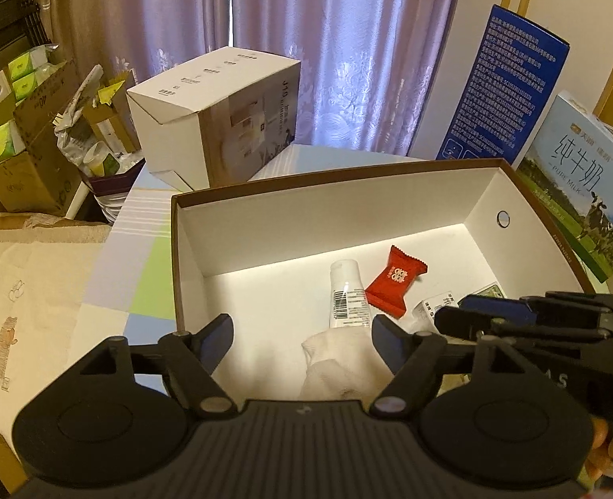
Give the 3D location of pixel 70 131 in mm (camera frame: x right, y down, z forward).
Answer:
(-656, -328, 587)

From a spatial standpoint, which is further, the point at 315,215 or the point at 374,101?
the point at 374,101

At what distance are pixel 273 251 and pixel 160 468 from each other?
251 mm

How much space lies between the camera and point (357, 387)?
19.6 centimetres

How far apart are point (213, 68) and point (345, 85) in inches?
39.35

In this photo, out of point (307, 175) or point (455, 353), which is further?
point (307, 175)

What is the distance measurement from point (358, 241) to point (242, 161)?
0.541ft

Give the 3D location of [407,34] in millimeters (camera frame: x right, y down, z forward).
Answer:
(398, -843, 900)

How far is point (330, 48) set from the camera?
997mm

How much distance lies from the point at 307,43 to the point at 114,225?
1063 millimetres

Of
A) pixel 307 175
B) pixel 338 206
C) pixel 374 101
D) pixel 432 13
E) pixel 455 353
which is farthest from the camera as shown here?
pixel 374 101

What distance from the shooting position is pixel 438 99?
1058mm

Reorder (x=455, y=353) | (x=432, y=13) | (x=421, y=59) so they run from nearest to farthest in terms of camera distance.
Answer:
(x=455, y=353), (x=432, y=13), (x=421, y=59)

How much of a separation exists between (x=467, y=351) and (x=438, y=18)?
4.159ft

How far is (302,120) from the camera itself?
1281 millimetres

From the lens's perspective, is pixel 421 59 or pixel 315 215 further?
pixel 421 59

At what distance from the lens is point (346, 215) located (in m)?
0.272

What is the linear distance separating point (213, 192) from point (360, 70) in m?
1.146

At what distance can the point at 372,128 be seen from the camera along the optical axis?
50.70 inches

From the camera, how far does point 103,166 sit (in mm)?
653

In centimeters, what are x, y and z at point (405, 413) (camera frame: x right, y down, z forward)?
(2.2, 3.7, 5.7)

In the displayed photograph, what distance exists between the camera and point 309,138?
1.357 meters

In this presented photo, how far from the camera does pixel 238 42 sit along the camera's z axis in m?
0.961
